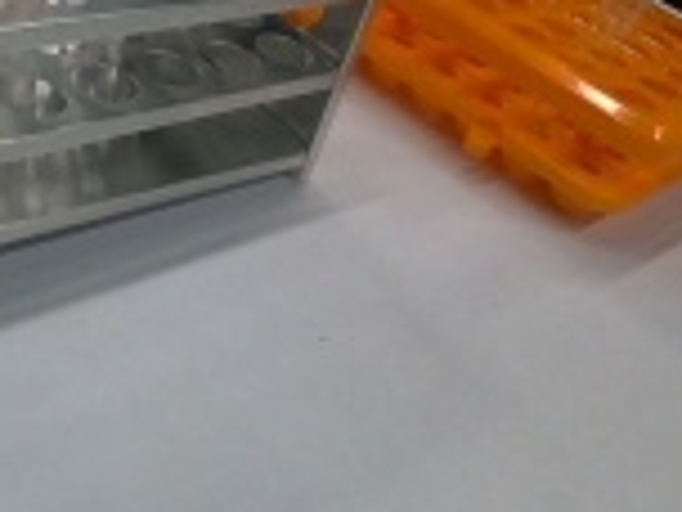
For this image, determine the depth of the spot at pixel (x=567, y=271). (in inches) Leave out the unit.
13.6
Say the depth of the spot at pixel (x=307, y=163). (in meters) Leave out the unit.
0.324
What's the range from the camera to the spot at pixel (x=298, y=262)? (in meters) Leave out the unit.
0.294
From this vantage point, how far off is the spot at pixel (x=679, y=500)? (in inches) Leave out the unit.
10.7
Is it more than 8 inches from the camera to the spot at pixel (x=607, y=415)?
yes
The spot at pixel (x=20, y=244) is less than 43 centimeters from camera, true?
yes
